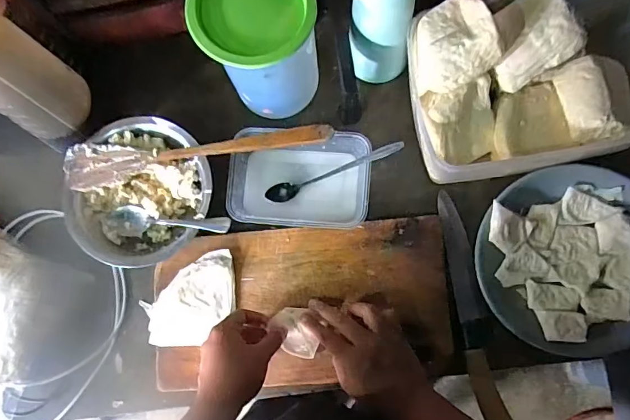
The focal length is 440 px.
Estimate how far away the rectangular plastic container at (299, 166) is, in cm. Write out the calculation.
Opposite edges: (228, 178), (370, 180)
Real size parallel to the image plane ≈ 17.8 cm
Size in pixels = √((370 − 228)² + (180 − 178)²) = 142 px
Distance from the camera = focal length × real size ÷ size in pixels = 440 × 17.8 ÷ 142 = 55.2 cm
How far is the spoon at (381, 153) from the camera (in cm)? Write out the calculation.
Opposite edges: (264, 197), (403, 147)
Real size parallel to the image plane ≈ 18.2 cm
Size in pixels = √((403 − 264)² + (197 − 147)²) = 148 px
Distance from the camera = focal length × real size ÷ size in pixels = 440 × 18.2 ÷ 148 = 54.1 cm
